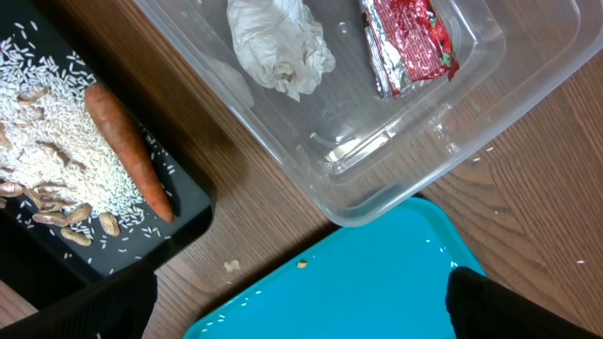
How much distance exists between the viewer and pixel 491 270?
0.31 metres

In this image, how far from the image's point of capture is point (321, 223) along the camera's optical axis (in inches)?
11.54

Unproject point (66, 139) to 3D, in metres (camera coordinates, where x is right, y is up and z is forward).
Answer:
(-0.201, 0.026, 0.256)

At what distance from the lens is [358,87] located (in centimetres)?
25.5

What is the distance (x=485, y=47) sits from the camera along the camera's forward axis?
0.25 meters

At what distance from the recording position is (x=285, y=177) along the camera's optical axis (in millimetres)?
280

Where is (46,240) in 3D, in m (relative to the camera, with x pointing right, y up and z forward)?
(-0.242, -0.066, 0.286)

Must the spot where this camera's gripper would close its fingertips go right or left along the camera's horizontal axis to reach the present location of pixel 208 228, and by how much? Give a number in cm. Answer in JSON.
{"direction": "left", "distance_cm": 8.1}

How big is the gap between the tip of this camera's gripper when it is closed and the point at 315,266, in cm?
21.4

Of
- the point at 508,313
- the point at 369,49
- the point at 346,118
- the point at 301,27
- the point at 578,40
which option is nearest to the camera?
the point at 508,313

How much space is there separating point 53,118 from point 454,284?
311mm

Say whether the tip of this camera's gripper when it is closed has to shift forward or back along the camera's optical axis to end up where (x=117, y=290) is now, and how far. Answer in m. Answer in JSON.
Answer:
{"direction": "back", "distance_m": 0.019}

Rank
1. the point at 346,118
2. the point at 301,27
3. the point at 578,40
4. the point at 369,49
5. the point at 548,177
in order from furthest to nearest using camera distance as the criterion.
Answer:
the point at 548,177
the point at 346,118
the point at 369,49
the point at 301,27
the point at 578,40

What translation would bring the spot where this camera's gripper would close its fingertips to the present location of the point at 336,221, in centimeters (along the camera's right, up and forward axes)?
(2.0, 0.4, 8.2)

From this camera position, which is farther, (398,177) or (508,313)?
(398,177)

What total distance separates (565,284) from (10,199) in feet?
1.80

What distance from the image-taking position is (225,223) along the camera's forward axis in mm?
291

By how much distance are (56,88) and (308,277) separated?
276mm

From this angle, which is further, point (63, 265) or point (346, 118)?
point (63, 265)

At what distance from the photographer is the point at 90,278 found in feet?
0.98

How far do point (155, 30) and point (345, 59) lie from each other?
155 mm

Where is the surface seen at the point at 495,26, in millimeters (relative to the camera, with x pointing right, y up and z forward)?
(155, 116, 244)

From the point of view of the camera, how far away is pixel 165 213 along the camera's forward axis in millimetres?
271

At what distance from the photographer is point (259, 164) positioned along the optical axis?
0.906ft

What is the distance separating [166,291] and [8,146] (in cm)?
18.7

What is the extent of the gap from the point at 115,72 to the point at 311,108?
6.52 inches

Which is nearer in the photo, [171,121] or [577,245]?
[171,121]
